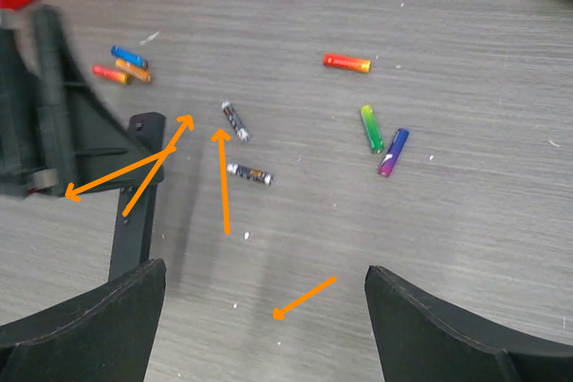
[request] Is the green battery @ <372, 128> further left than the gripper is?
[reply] no
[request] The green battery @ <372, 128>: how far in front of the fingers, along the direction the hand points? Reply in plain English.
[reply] The axial distance from the jaws to the green battery @ <372, 128> is 0.188 metres.
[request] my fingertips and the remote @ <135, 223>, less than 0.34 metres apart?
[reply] yes
